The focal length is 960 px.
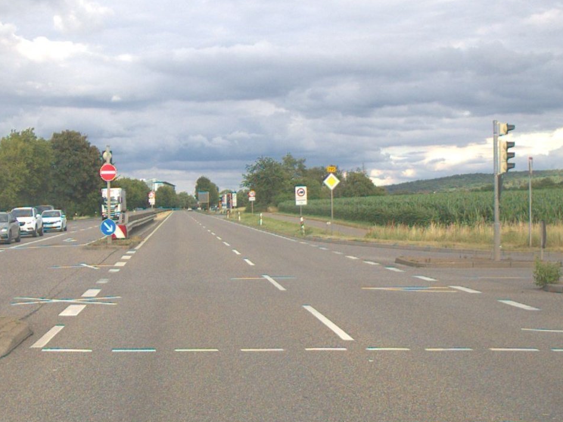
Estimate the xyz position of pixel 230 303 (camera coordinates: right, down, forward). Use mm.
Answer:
(-830, 1425, 15540)

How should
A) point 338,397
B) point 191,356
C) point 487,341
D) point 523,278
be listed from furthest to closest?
1. point 523,278
2. point 487,341
3. point 191,356
4. point 338,397

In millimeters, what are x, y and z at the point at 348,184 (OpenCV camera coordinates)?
(3206, -1236, 46948)

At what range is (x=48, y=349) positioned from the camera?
1016 centimetres

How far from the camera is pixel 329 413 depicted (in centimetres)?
729

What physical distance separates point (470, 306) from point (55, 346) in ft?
25.2

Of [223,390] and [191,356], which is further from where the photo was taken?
[191,356]

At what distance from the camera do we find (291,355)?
10.1m

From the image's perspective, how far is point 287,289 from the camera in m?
18.6

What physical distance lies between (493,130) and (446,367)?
18.5 meters

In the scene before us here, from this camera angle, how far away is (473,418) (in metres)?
7.26

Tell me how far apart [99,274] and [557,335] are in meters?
12.3

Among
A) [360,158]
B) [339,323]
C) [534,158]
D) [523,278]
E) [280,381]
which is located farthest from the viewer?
[360,158]

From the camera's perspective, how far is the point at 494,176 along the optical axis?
2691 cm

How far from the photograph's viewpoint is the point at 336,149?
47.2 m

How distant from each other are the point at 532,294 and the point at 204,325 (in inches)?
311

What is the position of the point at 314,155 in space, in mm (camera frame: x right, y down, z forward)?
(1605, -2604, 47080)

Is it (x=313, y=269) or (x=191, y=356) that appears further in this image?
(x=313, y=269)

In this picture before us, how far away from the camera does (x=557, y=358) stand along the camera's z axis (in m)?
10.3

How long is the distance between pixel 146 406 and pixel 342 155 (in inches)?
1572

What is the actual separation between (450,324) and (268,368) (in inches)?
180

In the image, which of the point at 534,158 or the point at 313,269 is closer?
the point at 313,269

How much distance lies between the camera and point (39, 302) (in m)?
15.4
